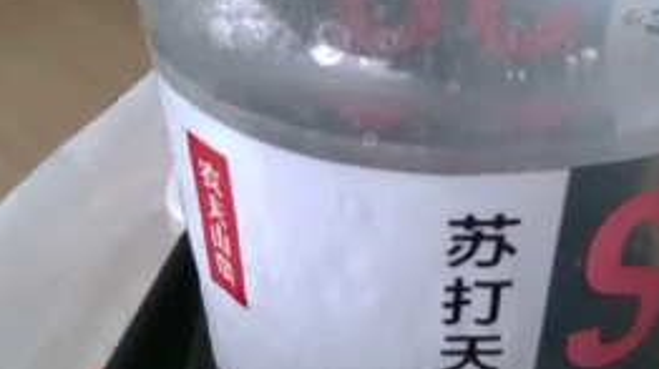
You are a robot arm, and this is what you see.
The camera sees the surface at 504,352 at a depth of 7.1 cm.
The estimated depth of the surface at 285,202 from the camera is 6.6 cm.
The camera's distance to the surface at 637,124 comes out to 6.1 cm.
